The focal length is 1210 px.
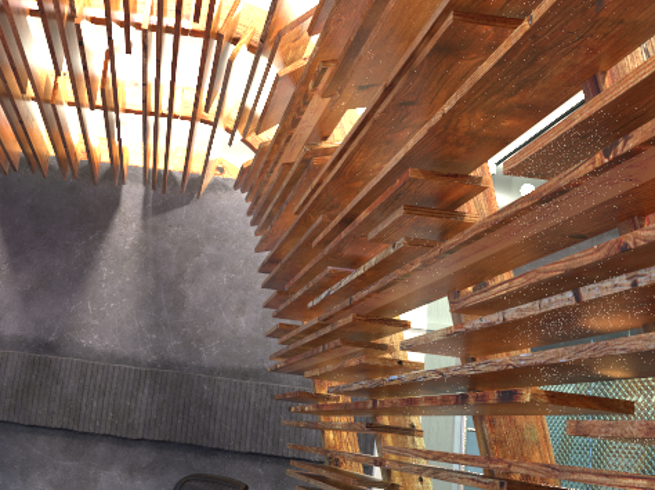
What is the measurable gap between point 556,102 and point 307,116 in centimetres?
240

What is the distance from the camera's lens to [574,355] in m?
2.26

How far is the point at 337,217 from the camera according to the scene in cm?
432

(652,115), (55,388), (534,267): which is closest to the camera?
(652,115)

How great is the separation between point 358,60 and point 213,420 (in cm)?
516

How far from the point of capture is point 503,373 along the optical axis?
281cm

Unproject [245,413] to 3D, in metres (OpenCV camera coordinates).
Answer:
(-0.56, 1.10, 8.41)

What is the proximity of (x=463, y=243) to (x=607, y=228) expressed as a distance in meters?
0.43

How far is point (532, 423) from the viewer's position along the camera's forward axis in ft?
11.9

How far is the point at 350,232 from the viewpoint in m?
4.08

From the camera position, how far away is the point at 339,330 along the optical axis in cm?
474

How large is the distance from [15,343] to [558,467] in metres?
6.38

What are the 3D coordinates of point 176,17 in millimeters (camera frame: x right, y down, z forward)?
(-580, -870, 4613)

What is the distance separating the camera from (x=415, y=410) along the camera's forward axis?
388 cm

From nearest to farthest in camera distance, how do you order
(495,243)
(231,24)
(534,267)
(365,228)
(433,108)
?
(495,243) < (433,108) < (365,228) < (231,24) < (534,267)

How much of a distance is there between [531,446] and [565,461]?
208 cm

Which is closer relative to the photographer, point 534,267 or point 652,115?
point 652,115

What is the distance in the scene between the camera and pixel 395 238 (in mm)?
3736

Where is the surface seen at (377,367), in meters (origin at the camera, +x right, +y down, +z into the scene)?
(0.17, 0.42, 4.45)

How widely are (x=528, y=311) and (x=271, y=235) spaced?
4.16 m

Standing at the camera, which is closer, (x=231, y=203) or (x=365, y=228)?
(x=365, y=228)

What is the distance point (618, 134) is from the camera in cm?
209

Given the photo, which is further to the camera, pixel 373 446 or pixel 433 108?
pixel 373 446
